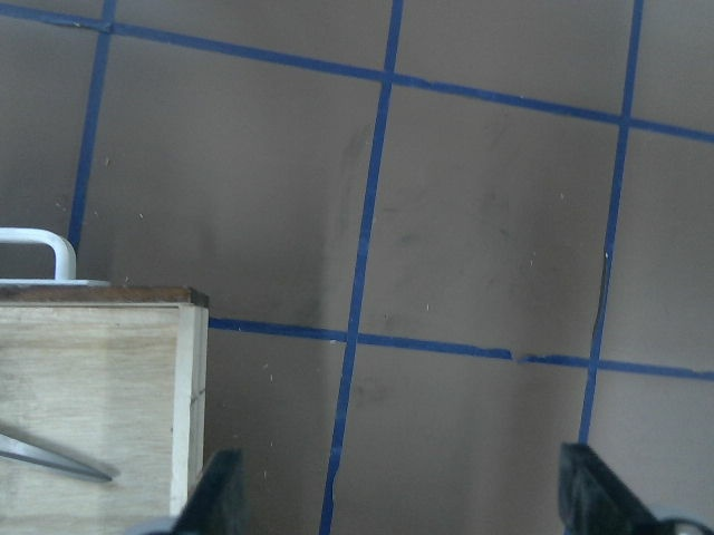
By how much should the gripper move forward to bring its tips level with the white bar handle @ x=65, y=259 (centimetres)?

~15.8 centimetres

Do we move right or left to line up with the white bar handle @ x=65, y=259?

Left

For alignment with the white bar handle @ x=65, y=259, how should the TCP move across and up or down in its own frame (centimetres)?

19.2 centimetres to the left, 4.8 centimetres up

